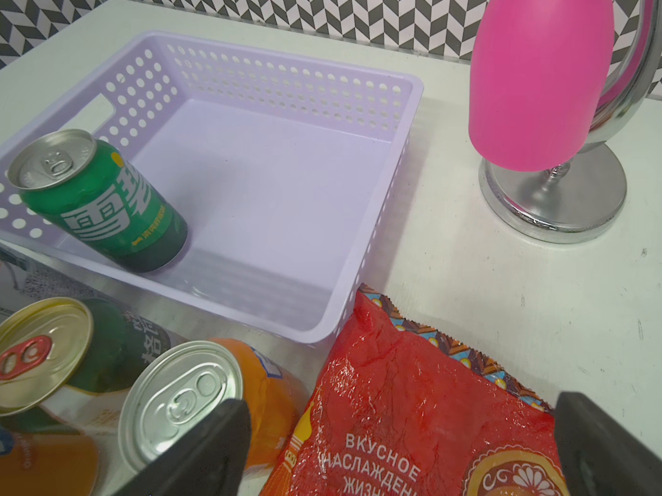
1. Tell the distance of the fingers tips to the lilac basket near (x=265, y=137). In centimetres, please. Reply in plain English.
Estimated at 34.7 cm.
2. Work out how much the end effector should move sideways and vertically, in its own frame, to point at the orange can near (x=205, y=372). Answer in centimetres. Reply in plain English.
To center the orange can near (x=205, y=372) on the tool axis, the gripper moves 8.7 cm to the left and 4.0 cm down.
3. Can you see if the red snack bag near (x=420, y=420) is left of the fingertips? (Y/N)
N.
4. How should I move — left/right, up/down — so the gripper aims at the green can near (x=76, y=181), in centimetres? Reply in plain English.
That's 21.4 cm to the left and 1.4 cm up.
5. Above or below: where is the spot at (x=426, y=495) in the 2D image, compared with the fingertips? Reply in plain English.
In the 2D image, the spot at (x=426, y=495) is below the fingertips.
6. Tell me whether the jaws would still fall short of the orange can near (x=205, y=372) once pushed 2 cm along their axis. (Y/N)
Y.
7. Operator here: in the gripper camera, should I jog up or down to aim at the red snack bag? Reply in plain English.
In the picture, down.
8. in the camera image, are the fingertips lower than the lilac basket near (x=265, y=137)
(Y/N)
Y.
